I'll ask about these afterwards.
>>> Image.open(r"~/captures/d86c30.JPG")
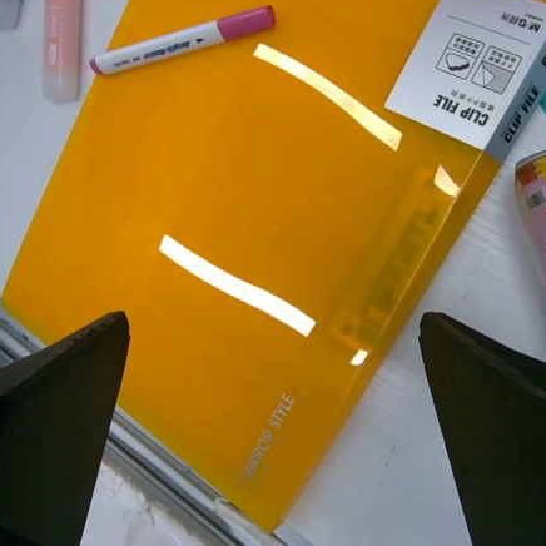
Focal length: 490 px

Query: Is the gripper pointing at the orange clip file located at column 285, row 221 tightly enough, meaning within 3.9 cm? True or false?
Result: False.
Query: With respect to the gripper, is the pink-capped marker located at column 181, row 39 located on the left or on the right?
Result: Left.
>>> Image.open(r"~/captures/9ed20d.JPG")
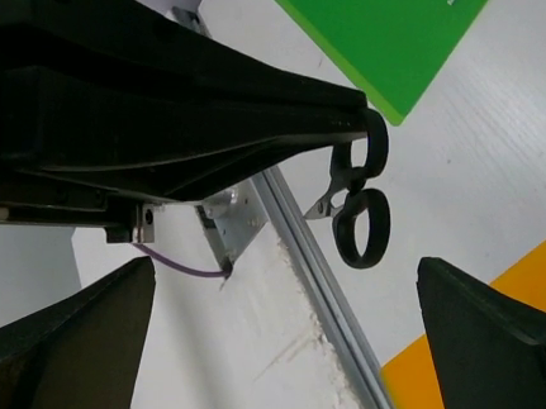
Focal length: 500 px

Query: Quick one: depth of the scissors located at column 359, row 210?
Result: Roughly 18.5 cm.
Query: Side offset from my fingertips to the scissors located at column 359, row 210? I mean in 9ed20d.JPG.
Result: 2.7 cm right.
